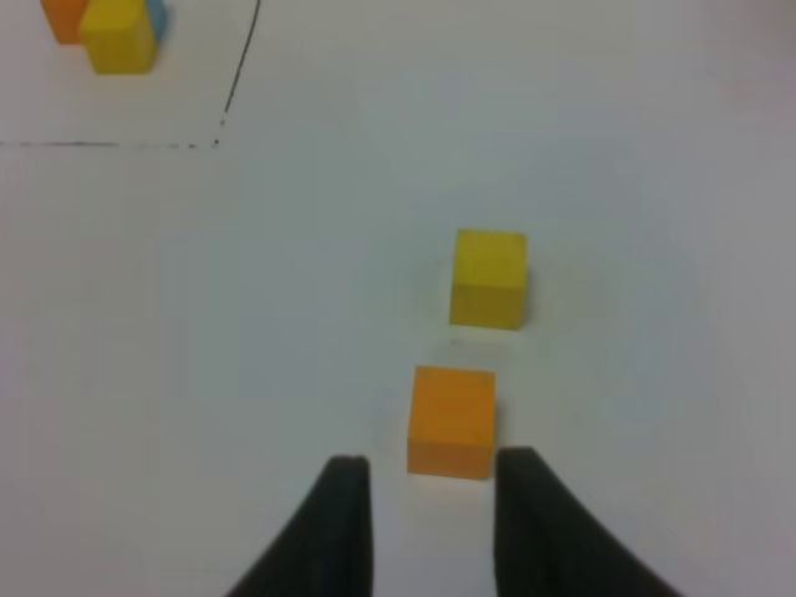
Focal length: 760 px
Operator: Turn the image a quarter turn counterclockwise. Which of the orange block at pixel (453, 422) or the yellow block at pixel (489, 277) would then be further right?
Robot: The orange block.
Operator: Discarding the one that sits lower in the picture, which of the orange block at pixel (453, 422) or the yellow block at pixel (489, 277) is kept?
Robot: The yellow block.
